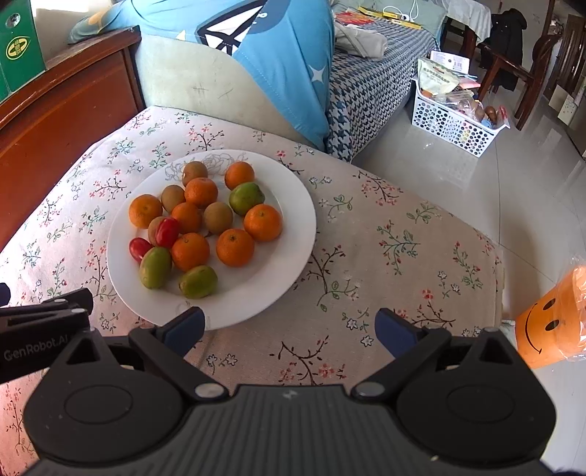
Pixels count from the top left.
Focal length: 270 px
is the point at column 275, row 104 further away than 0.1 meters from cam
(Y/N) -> Y
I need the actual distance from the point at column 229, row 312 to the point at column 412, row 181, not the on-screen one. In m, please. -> 0.83 meters
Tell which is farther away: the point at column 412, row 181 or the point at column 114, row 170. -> the point at column 412, row 181
